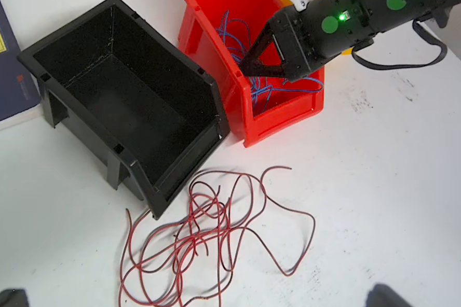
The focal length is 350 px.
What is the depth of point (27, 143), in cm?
34.9
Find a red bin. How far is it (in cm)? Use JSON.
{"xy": [232, 7], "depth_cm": 45.8}
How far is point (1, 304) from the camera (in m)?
0.09
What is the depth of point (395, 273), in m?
0.38
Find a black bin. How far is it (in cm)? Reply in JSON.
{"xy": [122, 86], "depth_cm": 40.4}
